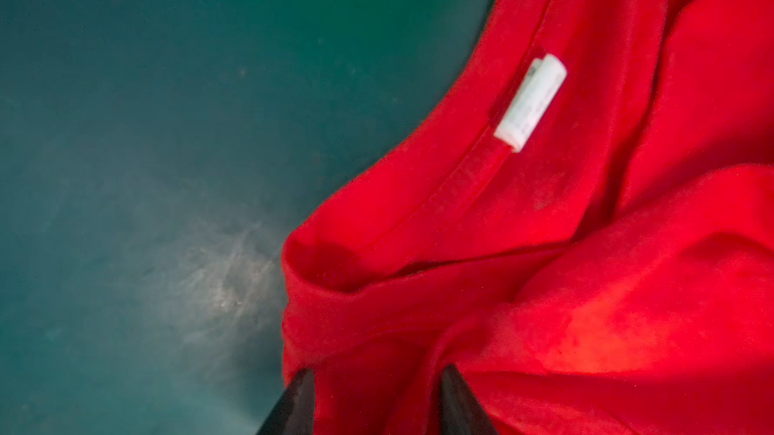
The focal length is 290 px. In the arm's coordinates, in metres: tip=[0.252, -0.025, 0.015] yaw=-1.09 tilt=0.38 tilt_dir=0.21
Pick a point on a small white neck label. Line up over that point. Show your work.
Small white neck label: at (530, 103)
Going straight down, the gripper lands at: (365, 341)
Offset right in the picture ≈ 0.048 m
Offset up in the picture ≈ 0.077 m
Picture right, in the arm's axes = (cos(yaw), sin(yaw)) = (cos(-1.09), sin(-1.09)) = (0.462, -0.887)
Picture up, in the arm's axes = (-sin(yaw), cos(yaw)) = (0.887, 0.462)
Move = offset right × picture right + offset up × picture up = 0.048 × (0.462, -0.887) + 0.077 × (0.887, 0.462) = (0.090, -0.007) m
New position = tip + move = (0.252, -0.025) + (0.090, -0.007) = (0.342, -0.032) m
Distance to move = √(0.090² + (-0.007)²) = 0.090 m
Lined up before moving (within 0.02 m)? 0.090 ≥ 0.02, so no
